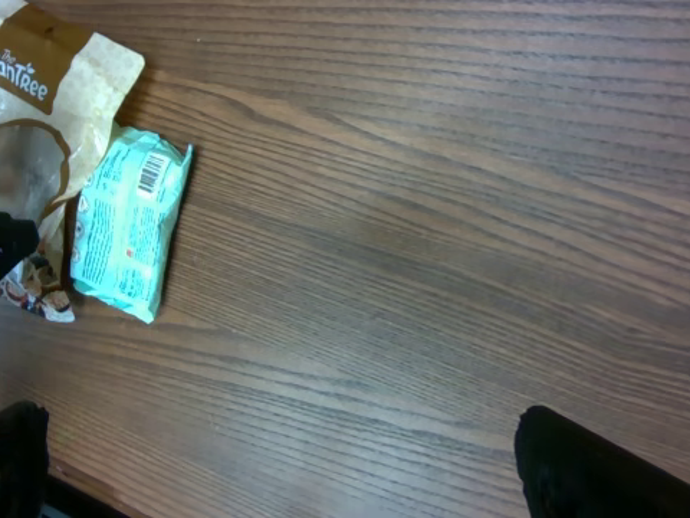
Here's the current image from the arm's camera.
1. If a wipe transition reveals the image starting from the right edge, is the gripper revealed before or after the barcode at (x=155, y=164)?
before
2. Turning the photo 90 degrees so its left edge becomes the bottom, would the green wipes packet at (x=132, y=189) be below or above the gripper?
below
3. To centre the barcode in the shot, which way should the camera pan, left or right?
left
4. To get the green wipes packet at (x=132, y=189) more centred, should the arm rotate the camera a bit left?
yes
